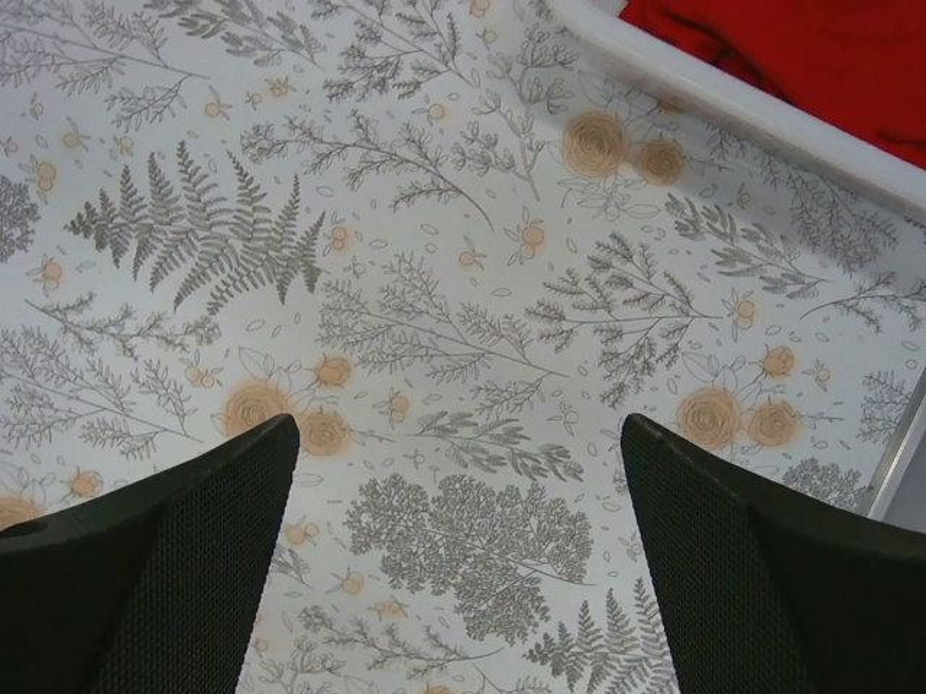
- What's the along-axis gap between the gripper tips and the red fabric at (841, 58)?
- 24.5 cm
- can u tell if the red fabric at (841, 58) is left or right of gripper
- right
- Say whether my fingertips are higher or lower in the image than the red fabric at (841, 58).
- lower
